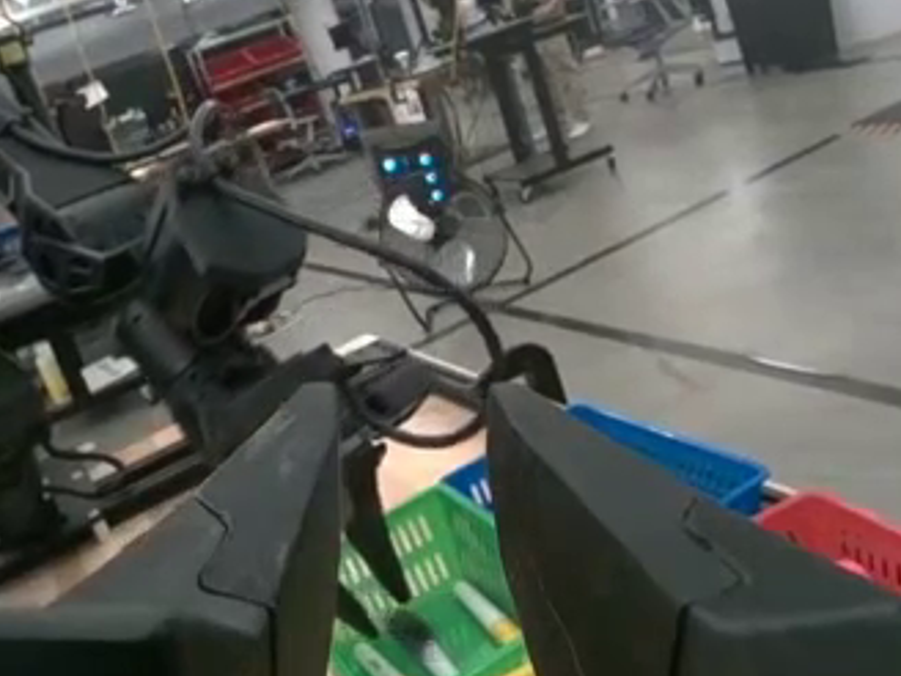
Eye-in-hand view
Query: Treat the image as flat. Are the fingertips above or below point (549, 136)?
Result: The fingertips appear below point (549, 136) in the image.
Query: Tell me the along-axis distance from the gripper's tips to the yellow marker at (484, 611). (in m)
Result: In the pointing direction, the distance still to close between the jaws and the yellow marker at (484, 611) is 0.284 m.
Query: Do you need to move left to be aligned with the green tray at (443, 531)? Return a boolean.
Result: False
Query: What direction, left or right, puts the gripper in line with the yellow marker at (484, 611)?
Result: Measured against the claw, the yellow marker at (484, 611) lies right.
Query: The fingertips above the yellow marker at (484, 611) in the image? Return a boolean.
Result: True.
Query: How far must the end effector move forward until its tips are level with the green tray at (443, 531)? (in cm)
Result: The gripper's remaining advance to be level with the green tray at (443, 531) is 33.5 cm.
